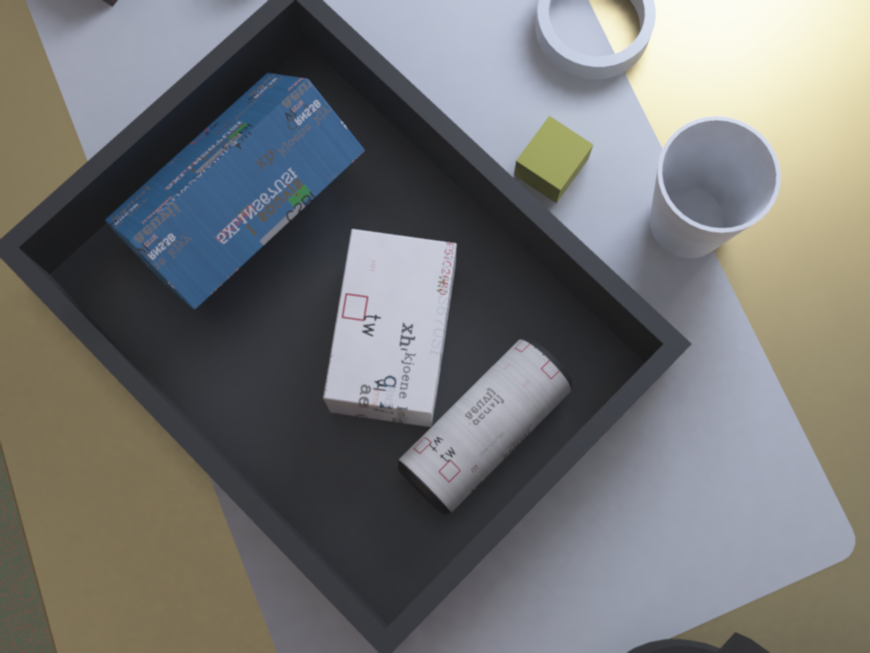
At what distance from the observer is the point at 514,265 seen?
0.94 m

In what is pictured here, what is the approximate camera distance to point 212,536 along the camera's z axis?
2.942ft

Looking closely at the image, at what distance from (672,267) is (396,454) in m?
0.26

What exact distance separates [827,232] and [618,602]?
0.33m

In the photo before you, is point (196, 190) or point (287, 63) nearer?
point (196, 190)

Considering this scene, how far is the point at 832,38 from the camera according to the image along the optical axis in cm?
98.4

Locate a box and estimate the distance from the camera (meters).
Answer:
(391, 328), 0.862 meters

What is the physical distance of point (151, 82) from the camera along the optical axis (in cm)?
97.6

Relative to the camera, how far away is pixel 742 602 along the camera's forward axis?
885 mm

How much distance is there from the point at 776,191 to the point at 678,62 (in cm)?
18.7

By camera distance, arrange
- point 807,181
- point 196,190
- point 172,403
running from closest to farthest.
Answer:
point 196,190, point 172,403, point 807,181

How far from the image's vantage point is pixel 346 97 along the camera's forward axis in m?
0.97

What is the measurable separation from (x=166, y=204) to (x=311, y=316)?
151 millimetres

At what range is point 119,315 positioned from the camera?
3.052 ft

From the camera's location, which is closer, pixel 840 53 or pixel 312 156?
pixel 312 156

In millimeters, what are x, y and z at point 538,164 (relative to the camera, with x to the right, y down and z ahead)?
(78, -123, 926)

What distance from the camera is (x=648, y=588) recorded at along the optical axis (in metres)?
0.89

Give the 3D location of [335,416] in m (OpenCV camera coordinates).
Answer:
(-0.075, 0.067, 0.913)
